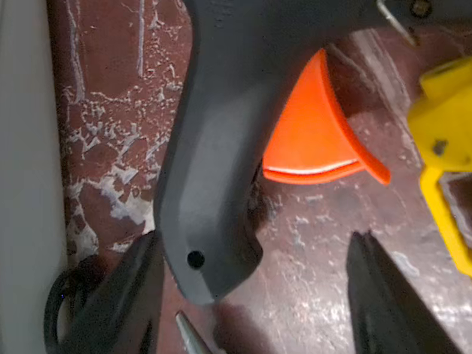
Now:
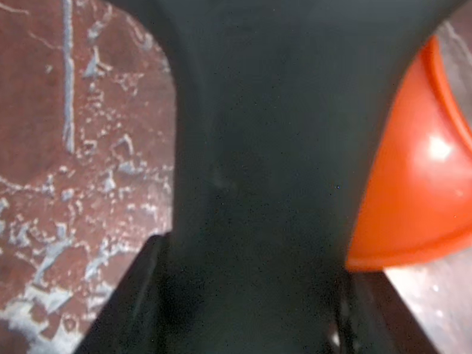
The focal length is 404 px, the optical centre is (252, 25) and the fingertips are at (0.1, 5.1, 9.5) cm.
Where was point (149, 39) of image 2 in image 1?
[184, 6]
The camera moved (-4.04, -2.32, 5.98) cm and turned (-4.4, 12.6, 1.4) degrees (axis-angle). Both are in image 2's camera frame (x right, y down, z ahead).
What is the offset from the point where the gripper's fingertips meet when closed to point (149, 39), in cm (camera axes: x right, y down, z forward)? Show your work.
Same point in image 1: (184, 6)
Lens distortion: small
Corrected for the turn = (184, 6) rotated by (4.4, -12.6, -1.4) degrees = (86, -25)
Parallax in y = -25 − 39 = -64 px
Pixels from centre = -25 − 25 = -50 px
Depth = (focal length × move down − pixels from centre × move ahead) ÷ parallax = (404 × (-2.32) − (-50) × 5.98) ÷ (-64) = (-937.28 − (-299)) ÷ (-64) = -638.28 ÷ (-64) = 10.0 cm
Right of the camera = (x − centre x) × depth ÷ focal length = (149 − 252) × 10.0 ÷ 404 = -2.5 cm
Down from the camera = (y − centre y) × depth ÷ focal length = (39 − 25) × 10.0 ÷ 404 = 0.3 cm
Offset = (right, down, depth) − fingertips = (-2.5, 0.3, 10.0) − (0.1, 5.1, 9.5) = (-2.6, -4.8, 0.5) cm
Would the fingertips close on that exact spot? no
